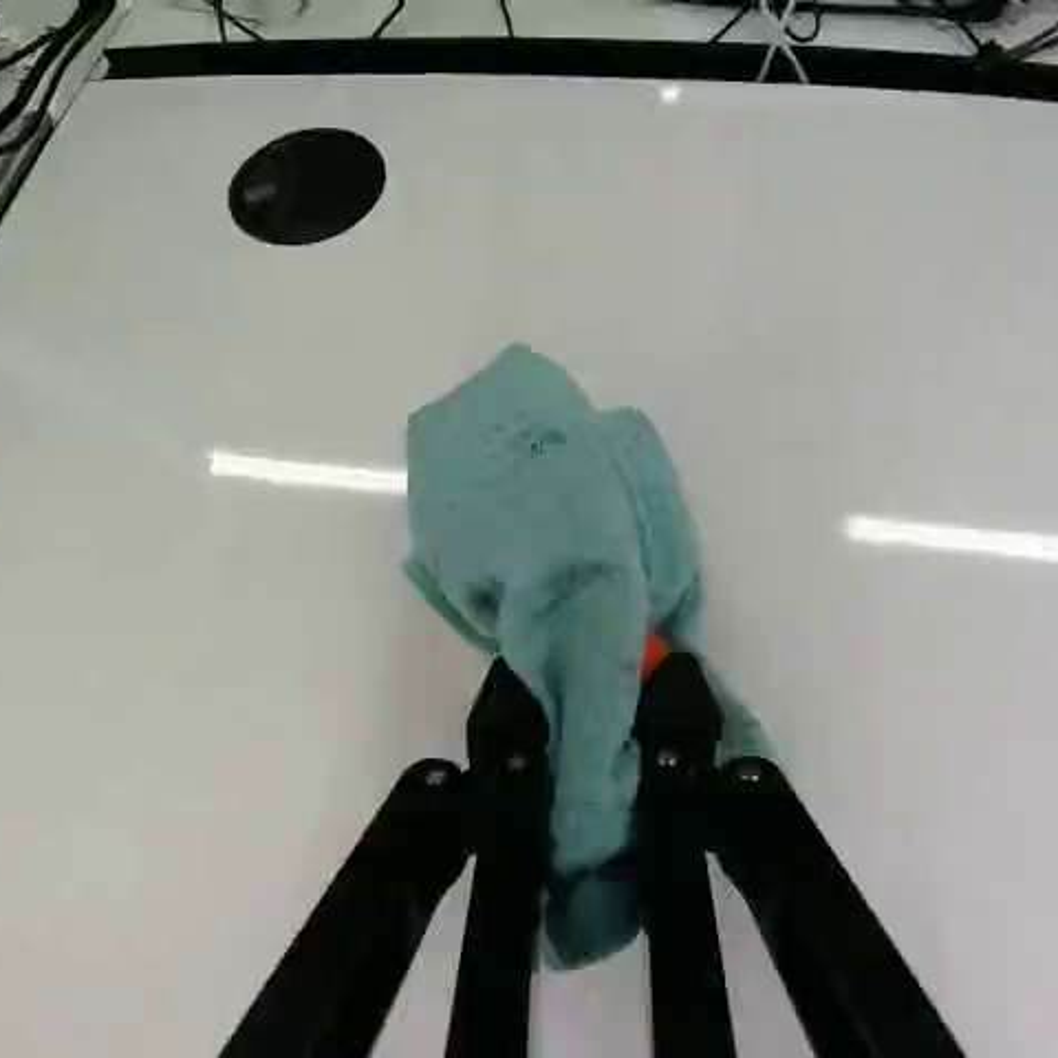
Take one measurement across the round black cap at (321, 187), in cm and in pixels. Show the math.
Physical span: about 8.7 cm
Edge pixels: (230, 187), (384, 187)
Span in pixels = 384 - 230 = 154 px
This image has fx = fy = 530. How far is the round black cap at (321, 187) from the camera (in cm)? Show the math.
Distance = focal length * physical span / span in pixels = 530 * 8.7 / 154 = 29.9 cm
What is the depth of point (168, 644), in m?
0.207
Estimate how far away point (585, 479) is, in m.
0.141
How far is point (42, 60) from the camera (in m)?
0.373
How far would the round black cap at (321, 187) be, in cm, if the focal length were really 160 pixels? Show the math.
Distance = focal length * physical span / span in pixels = 160 * 8.7 / 154 = 9.0 cm
